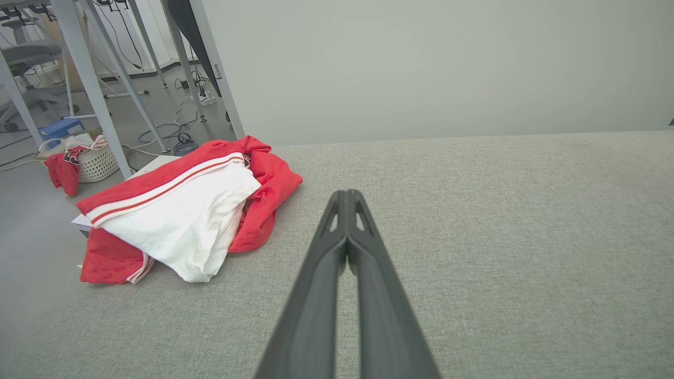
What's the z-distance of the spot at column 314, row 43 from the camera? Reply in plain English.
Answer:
23 inches from the camera.
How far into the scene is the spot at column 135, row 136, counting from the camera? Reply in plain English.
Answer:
That's 58 inches.
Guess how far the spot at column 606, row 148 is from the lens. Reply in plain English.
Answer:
Its depth is about 15 inches.
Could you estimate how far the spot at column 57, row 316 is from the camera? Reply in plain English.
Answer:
The camera is 10 inches from the spot at column 57, row 316.
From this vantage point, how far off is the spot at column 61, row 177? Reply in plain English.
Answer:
Close to 39 inches.
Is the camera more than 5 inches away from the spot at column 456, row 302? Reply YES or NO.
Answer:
YES
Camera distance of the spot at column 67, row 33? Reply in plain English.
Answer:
Roughly 28 inches from the viewpoint.
